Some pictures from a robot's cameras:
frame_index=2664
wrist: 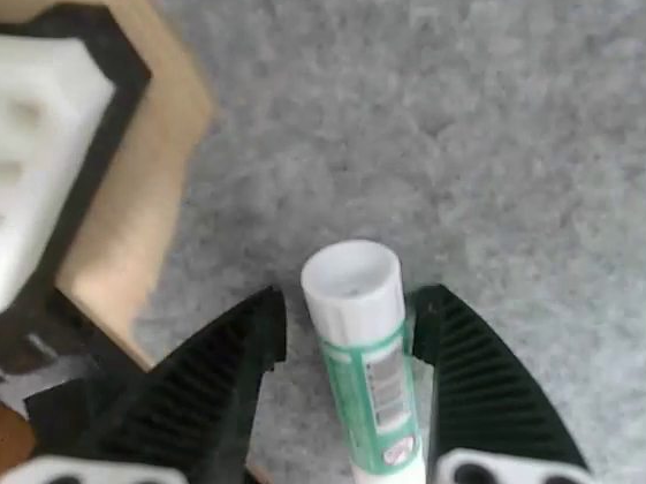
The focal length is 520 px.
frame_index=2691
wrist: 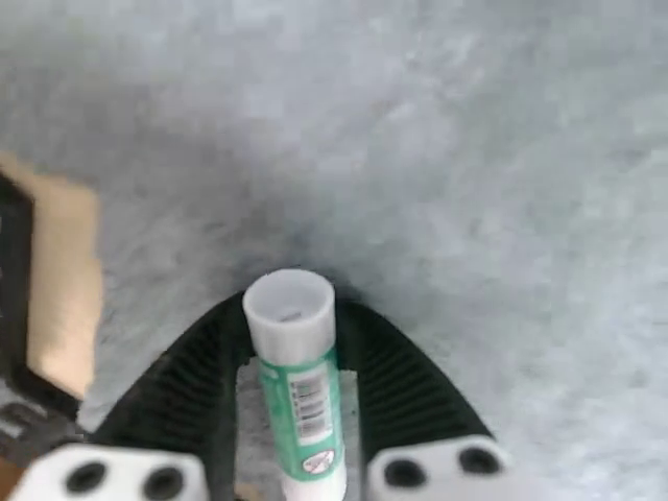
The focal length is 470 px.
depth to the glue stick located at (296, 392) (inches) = 4.6
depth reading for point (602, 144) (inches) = 4.0
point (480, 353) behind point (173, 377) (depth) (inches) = 1.3
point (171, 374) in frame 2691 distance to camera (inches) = 3.9
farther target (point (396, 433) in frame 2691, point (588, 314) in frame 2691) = point (588, 314) in frame 2691
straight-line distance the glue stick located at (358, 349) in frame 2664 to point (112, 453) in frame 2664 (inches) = 2.0
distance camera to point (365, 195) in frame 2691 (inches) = 4.4
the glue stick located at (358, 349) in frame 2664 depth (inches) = 4.4
